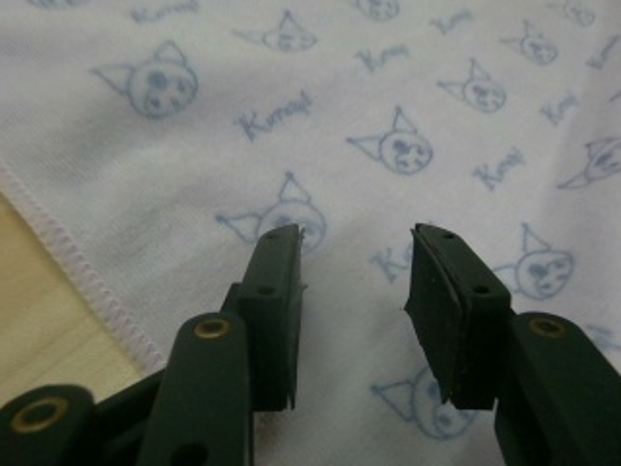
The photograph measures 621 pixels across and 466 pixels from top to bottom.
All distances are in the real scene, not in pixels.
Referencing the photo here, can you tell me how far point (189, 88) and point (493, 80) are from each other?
0.137m

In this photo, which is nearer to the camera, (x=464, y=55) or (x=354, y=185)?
(x=354, y=185)

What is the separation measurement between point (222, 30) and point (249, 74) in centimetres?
2.5

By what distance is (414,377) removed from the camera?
0.344 feet

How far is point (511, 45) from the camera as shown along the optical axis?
0.203 m

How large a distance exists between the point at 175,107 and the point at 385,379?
96 mm

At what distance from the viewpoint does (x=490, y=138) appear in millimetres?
174

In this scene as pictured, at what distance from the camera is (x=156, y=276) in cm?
9.9

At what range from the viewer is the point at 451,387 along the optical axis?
7.5cm

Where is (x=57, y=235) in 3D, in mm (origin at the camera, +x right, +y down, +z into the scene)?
(-58, 1, 96)

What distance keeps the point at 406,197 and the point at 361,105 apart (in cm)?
4.4

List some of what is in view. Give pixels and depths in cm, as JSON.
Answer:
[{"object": "stitched hem", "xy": [51, 228], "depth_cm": 9.6}]

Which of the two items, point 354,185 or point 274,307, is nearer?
point 274,307

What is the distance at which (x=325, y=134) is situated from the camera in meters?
0.148

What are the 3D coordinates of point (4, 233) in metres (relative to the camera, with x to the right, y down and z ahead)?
(-0.088, 0.000, 0.122)

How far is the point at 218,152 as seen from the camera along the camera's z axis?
0.125 m

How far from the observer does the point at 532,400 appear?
5.8 centimetres
